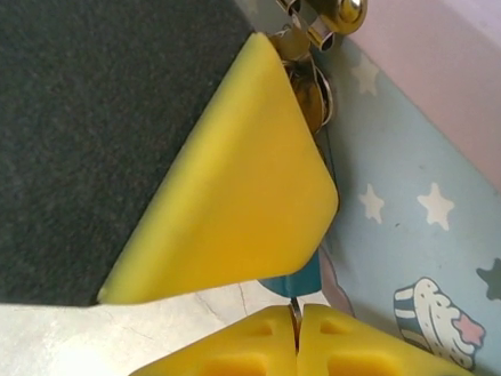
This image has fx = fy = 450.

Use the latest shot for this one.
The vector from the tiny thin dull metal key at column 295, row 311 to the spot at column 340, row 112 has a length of 3.9cm.
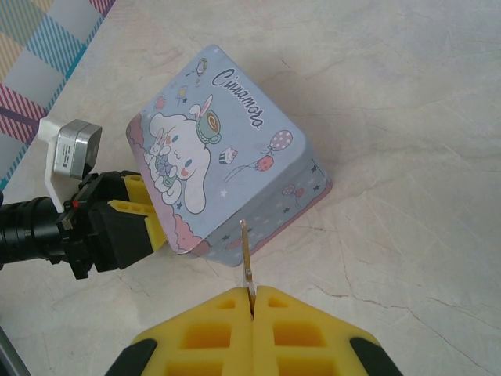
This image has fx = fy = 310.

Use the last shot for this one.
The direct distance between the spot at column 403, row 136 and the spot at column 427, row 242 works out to 8.8cm.
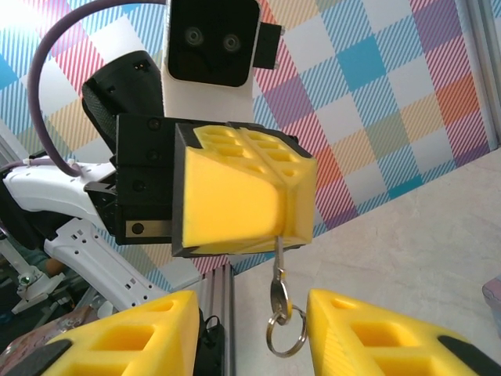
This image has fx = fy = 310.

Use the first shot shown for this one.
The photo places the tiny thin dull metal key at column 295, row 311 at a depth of 8.9cm.
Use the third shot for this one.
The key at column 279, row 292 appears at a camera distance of 9.1cm.
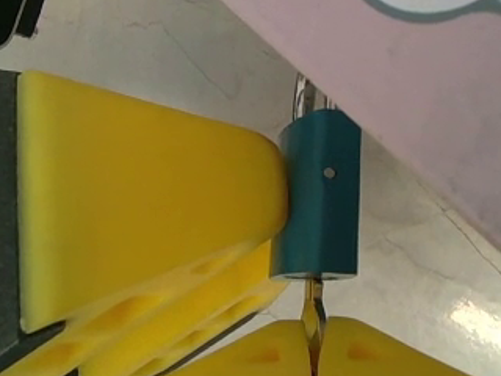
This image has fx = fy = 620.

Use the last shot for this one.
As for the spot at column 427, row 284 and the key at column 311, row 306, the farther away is the spot at column 427, row 284.
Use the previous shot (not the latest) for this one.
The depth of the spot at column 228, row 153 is 11.1cm.
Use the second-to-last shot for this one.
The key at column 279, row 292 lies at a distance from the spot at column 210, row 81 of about 11.2cm.
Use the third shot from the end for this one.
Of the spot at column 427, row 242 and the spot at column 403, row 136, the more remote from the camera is the spot at column 403, row 136.
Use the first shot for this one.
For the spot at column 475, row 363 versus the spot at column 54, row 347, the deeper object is the spot at column 54, row 347.
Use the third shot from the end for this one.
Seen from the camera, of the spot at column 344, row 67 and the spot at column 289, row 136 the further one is the spot at column 344, row 67.
